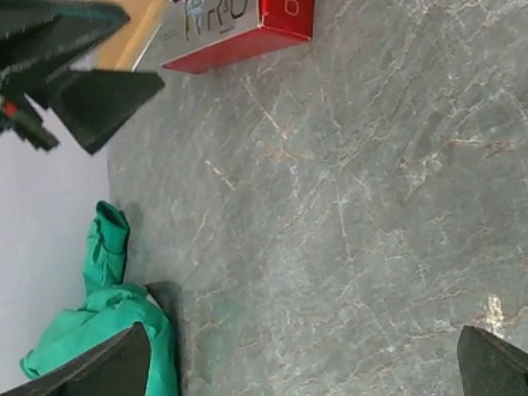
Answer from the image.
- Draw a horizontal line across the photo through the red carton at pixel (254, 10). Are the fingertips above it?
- No.
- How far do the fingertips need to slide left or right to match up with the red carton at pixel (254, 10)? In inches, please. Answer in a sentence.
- To line the gripper up with the red carton at pixel (254, 10), it needs to move 1.2in left.
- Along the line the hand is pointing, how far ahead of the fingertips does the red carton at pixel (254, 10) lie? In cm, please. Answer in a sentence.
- For the fingertips to be even with the red carton at pixel (254, 10), the arm must advance 26.7cm.
